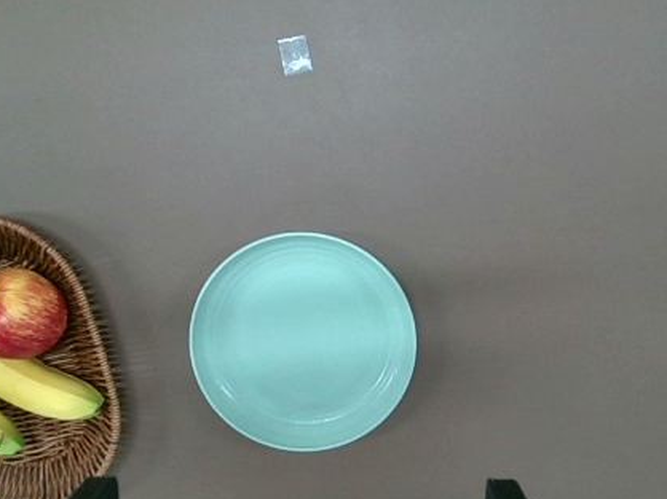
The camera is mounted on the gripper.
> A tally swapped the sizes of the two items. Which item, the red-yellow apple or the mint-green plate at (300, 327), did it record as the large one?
The red-yellow apple
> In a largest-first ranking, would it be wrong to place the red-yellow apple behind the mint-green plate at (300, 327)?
No
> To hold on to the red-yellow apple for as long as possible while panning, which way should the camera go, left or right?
Left
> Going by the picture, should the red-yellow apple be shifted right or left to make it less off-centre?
Right
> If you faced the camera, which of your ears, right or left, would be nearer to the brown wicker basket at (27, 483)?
Right
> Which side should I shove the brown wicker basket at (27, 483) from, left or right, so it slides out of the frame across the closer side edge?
Right
